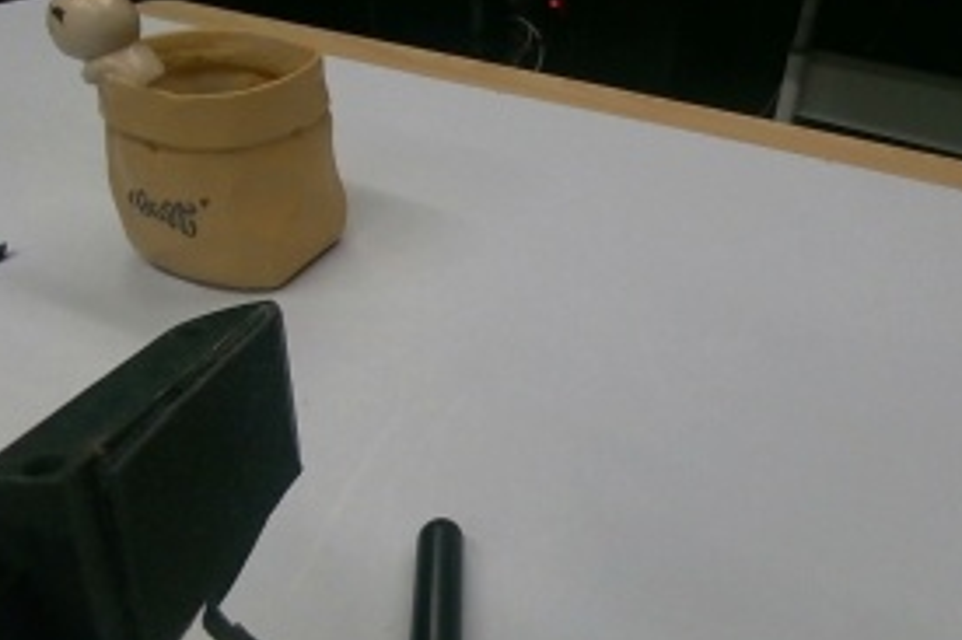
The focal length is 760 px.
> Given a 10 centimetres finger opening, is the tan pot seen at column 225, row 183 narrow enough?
yes
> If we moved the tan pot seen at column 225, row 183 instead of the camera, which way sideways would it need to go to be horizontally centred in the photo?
right
